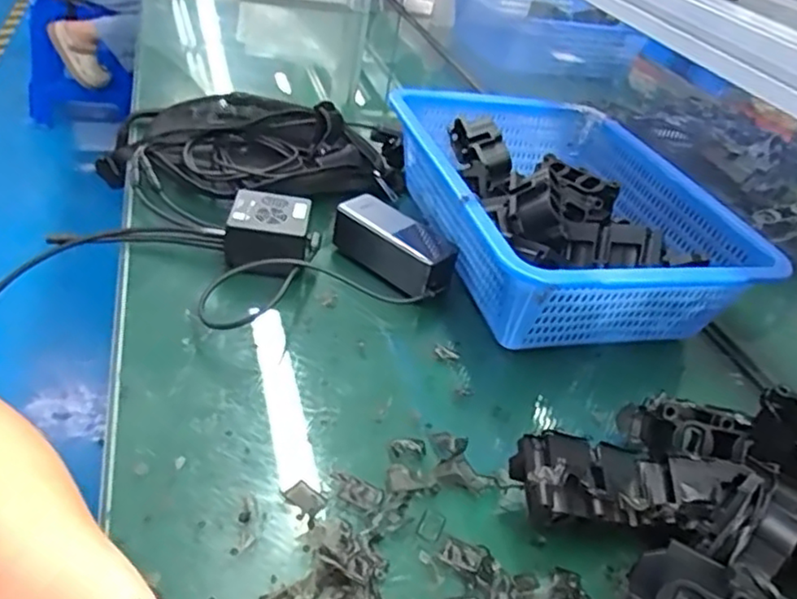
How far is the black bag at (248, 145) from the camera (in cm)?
80.0
